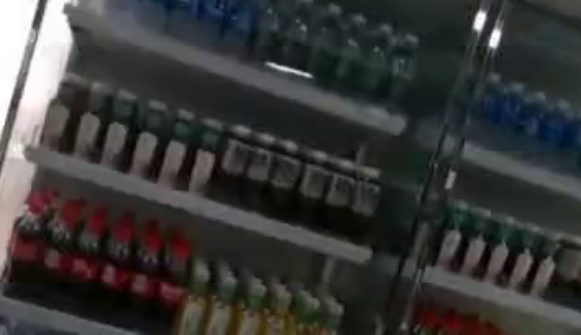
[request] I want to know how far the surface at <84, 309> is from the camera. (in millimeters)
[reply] 1220 millimeters.
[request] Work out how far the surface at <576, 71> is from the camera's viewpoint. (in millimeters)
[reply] 1722 millimeters.
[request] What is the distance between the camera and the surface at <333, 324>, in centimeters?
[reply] 139.2 centimeters.
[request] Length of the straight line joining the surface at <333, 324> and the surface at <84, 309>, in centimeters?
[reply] 63.0 centimeters.
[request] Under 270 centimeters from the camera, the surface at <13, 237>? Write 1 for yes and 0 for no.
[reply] 1
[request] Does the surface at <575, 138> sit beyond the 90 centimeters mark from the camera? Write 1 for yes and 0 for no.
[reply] 1
